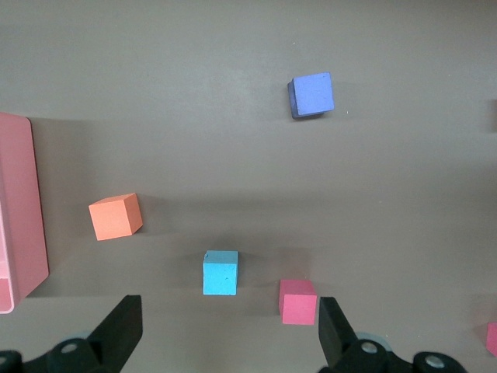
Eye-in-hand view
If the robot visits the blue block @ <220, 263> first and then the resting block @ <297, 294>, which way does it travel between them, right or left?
Right
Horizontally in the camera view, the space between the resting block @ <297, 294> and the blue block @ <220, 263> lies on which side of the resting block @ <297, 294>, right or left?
Left
